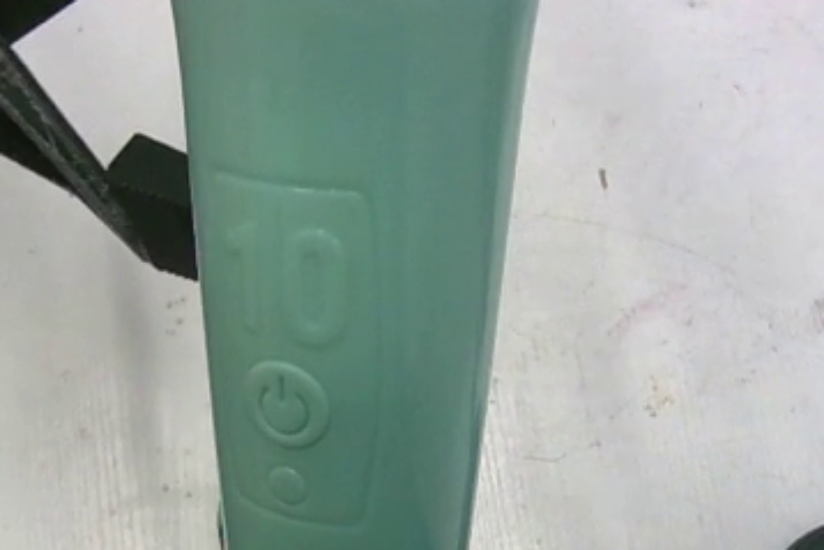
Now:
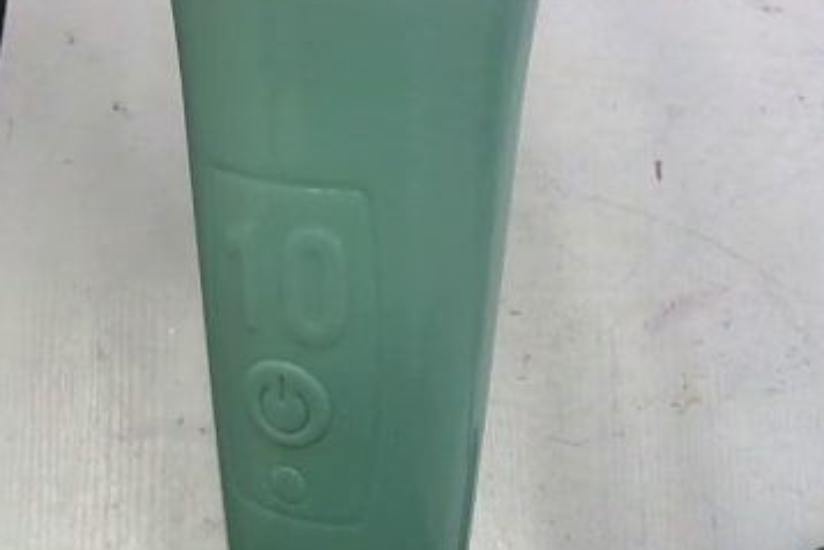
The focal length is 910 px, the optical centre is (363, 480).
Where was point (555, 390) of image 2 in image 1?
[527, 409]
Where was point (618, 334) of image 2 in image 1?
[582, 346]
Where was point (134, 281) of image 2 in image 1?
[107, 359]
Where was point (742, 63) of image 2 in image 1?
[674, 61]
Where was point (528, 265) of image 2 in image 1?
hidden
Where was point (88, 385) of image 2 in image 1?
[74, 465]
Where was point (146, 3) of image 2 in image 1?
[88, 89]
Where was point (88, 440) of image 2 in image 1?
[80, 518]
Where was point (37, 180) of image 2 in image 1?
[5, 274]
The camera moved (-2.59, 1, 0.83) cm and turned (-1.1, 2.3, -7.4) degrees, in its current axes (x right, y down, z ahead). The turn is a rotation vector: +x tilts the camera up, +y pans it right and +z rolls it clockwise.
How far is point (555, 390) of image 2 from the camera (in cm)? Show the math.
Match in image 1: (527, 409)
Lens distortion: small
With the camera's turn undone = (527, 409) rotated by (1.1, -2.3, 7.4) degrees = (499, 411)
Shift in x = 499 - 555 = -56 px
Pixels from centre = 499 - 363 = 136 px
Depth = (focal length * move right - pixels from centre * move ahead) / shift = (910 * (-2.59) - 136 * 0.83) / (-56) = (-2356.9 - 112.88) / (-56) = -2469.78 / (-56) = 44.1 cm
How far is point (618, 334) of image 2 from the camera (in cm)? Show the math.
Match in image 1: (582, 346)
Lens distortion: small
With the camera's turn undone = (582, 346) rotated by (1.1, -2.3, 7.4) degrees = (561, 356)
Shift in x = 561 - 618 = -57 px
Pixels from centre = 561 - 363 = 198 px
Depth = (focal length * move right - pixels from centre * move ahead) / shift = (910 * (-2.59) - 198 * 0.83) / (-57) = (-2356.9 - 164.34) / (-57) = -2521.24 / (-57) = 44.2 cm
